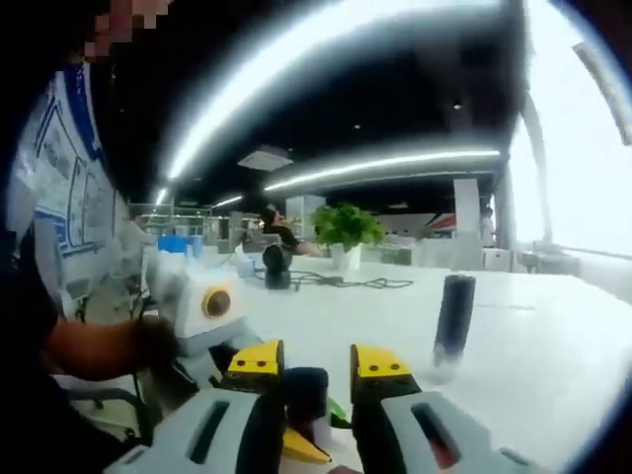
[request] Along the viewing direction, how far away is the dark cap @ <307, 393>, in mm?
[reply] Depth: 86 millimetres.
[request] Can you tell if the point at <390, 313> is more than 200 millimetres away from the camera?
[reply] yes
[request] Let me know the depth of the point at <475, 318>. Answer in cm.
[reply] It's about 33.4 centimetres away.
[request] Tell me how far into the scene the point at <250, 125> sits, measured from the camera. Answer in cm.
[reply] I'd say 276.8 centimetres.
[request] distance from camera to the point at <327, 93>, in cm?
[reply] 215.0 centimetres from the camera.
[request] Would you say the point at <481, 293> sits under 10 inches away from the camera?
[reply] no
